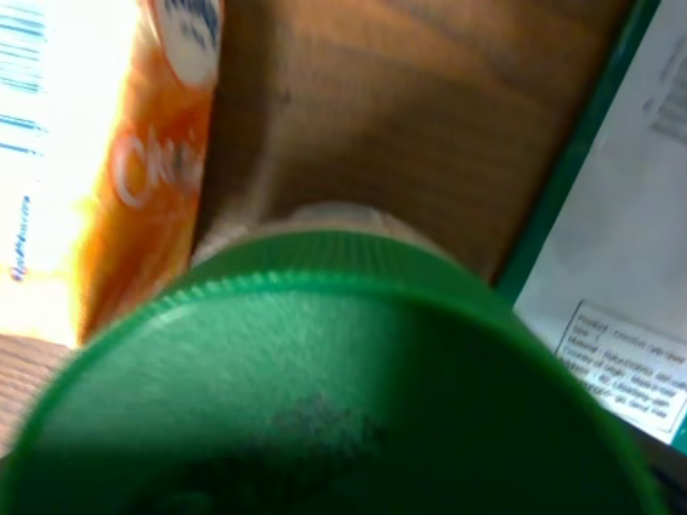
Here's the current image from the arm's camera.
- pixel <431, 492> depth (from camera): 4.3 centimeters
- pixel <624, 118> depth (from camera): 10.9 centimeters
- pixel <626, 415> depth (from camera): 11.7 centimeters
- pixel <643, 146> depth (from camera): 11.0 centimeters
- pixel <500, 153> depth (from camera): 11.8 centimeters
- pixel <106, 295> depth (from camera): 7.8 centimeters
